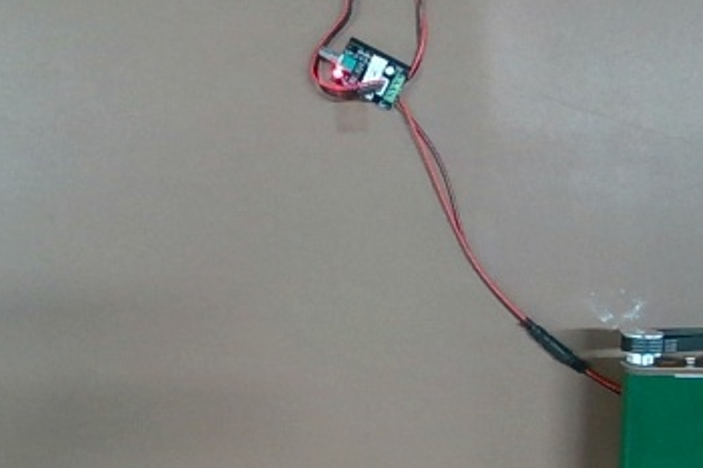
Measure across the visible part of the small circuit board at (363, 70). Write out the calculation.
Physical size ≈ 5.0 cm
Endpoints: (337, 58), (400, 89)
Size in pixels = √((400 - 337)² + (89 - 58)²) = 70 px
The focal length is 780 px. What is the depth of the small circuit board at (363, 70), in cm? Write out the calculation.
Depth = focal length · physical size / size in pixels = 780 · 5.0 / 70 = 55.7 cm
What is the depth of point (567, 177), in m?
0.578
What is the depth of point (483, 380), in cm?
59.5
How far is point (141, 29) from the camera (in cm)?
56.6
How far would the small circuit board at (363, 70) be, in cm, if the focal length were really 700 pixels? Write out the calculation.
Depth = focal length · physical size / size in pixels = 700 · 5.0 / 70 = 50.0 cm
